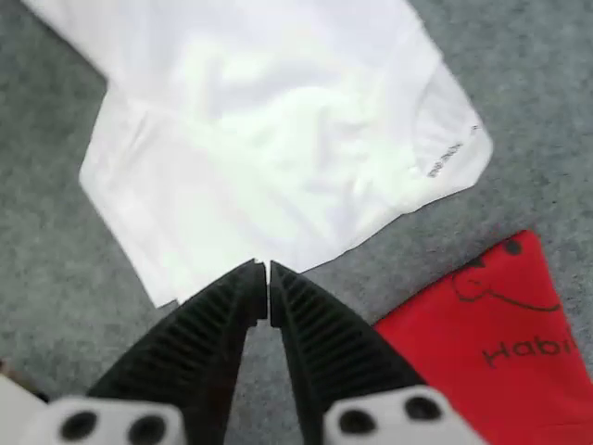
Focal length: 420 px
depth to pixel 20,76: 0.207 m.
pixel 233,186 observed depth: 0.240 m.
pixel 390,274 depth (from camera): 0.274 m.
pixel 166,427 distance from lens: 0.072 m.
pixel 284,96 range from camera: 0.229 m.
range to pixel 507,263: 0.267 m.
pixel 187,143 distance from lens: 0.228 m.
